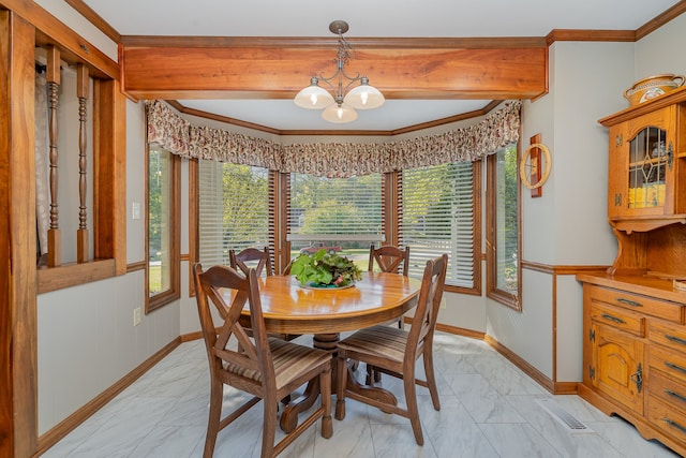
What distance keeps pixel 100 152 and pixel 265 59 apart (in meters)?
1.36

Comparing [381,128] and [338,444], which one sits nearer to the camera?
[338,444]

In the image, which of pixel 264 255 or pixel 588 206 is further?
pixel 264 255

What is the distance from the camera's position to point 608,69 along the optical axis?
2318mm

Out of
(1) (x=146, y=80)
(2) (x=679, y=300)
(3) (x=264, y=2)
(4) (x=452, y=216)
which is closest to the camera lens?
(2) (x=679, y=300)

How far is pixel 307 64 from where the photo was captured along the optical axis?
2410 mm

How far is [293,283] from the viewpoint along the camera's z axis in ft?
7.77

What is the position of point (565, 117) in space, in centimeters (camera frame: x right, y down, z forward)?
(158, -79, 232)

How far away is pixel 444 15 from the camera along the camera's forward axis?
2.12 m

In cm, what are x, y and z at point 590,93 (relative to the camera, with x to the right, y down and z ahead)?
(175, -96, 232)

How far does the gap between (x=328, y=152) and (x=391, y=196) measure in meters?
0.96

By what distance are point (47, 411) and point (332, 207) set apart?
10.1ft

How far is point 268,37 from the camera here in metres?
2.38

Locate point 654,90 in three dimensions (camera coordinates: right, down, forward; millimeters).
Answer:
(1843, -818, 1933)

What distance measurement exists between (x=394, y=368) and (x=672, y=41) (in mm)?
2696

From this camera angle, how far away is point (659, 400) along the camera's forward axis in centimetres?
173

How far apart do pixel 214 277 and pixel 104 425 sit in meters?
1.37

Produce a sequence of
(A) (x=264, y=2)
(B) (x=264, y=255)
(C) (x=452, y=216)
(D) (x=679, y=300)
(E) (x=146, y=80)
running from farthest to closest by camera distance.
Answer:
(C) (x=452, y=216) → (B) (x=264, y=255) → (E) (x=146, y=80) → (A) (x=264, y=2) → (D) (x=679, y=300)

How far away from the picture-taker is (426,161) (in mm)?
3762

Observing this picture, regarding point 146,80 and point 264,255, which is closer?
point 146,80

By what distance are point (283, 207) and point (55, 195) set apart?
94.5 inches

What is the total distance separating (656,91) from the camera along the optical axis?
1926 millimetres

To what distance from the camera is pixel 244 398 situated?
2287mm
